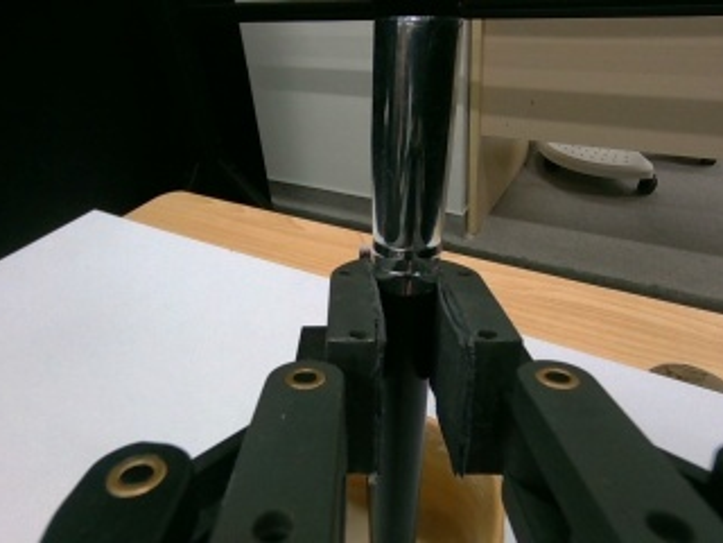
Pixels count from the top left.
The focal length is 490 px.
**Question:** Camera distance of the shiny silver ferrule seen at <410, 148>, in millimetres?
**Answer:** It's about 84 mm away.

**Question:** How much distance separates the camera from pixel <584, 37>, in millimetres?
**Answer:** 1120 mm.

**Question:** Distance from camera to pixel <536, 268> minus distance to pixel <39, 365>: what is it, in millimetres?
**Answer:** Close to 1067 mm.

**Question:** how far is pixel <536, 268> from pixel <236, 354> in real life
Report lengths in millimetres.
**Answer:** The distance is about 1223 mm.

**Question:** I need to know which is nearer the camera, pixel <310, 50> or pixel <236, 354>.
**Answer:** Pixel <236, 354>, I think.

